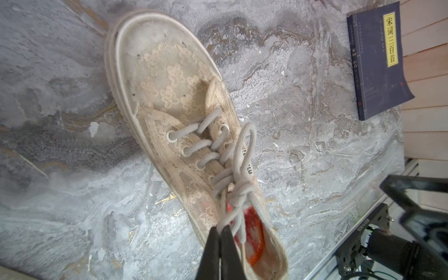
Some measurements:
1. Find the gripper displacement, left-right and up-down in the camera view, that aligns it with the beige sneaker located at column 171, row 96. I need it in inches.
Left 1.6 in, up 2.4 in
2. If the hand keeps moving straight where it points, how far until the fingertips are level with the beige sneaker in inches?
2.9 in
